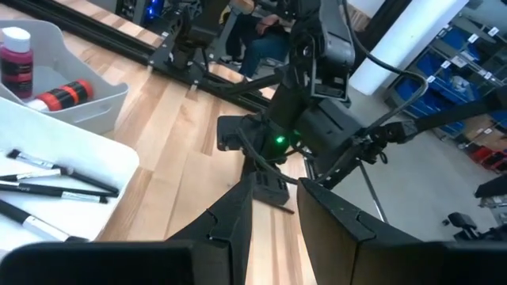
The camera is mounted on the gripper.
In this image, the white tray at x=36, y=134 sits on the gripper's left.
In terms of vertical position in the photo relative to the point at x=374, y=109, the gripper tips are further down.
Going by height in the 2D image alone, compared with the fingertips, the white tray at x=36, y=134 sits higher.
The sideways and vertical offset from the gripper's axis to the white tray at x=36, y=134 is 10.8 inches left and 1.4 inches down.
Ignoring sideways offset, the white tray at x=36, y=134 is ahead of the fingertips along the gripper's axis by 7.6 inches.
